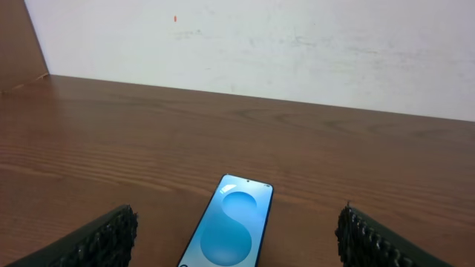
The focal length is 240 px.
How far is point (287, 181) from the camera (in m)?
0.363
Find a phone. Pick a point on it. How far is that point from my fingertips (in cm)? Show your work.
Where the fingertips would meet: at (236, 219), depth ~ 9.5 cm
Phone: at (225, 243), depth ~ 25.9 cm
Ahead = object depth - fingertip depth = 25.9 - 9.5 = 16.4 cm
Right of the fingertips ~ -1.4 cm
Down from the fingertips ~ 8.5 cm
Distance = sqrt(ahead**2 + right**2 + down**2) = sqrt(16.4**2 + (-1.4)**2 + 8.5**2) = 18.5 cm
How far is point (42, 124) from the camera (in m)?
0.444
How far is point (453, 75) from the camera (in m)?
0.557
